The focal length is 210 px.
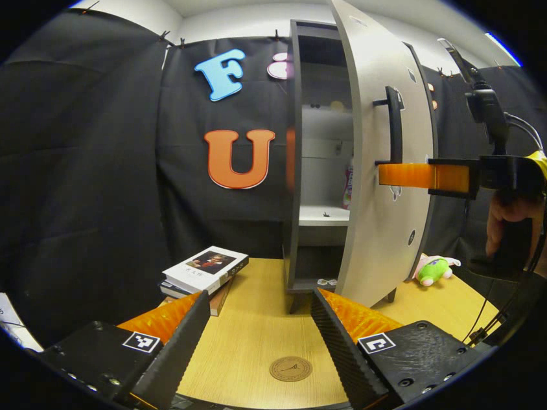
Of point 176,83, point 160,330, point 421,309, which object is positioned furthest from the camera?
point 176,83

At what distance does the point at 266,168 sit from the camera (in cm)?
85.7

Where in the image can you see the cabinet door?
(380,227)

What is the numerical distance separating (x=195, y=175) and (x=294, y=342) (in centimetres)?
81.5

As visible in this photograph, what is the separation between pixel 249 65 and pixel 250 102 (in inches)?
9.71

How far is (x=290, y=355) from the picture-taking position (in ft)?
1.19

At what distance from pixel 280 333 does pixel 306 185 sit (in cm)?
52.7

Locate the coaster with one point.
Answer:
[290, 368]

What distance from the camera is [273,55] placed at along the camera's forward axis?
0.77 metres

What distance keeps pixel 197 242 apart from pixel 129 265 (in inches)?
14.23

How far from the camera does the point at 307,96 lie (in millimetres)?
634

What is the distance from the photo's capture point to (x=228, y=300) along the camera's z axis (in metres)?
0.58

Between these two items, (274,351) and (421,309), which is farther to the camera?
(421,309)

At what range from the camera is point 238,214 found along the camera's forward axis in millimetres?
895

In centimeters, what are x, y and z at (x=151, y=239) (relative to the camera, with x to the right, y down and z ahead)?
(-55.9, 18.5, 82.2)

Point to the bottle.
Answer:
(348, 186)

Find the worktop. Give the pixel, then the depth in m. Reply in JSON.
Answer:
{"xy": [256, 343], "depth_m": 0.403}

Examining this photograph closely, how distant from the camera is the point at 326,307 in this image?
4.59 inches

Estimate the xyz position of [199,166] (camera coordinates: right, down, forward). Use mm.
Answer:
(-328, -192, 862)

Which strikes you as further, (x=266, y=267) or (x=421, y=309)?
(x=266, y=267)

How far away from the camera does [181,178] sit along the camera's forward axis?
0.87 m
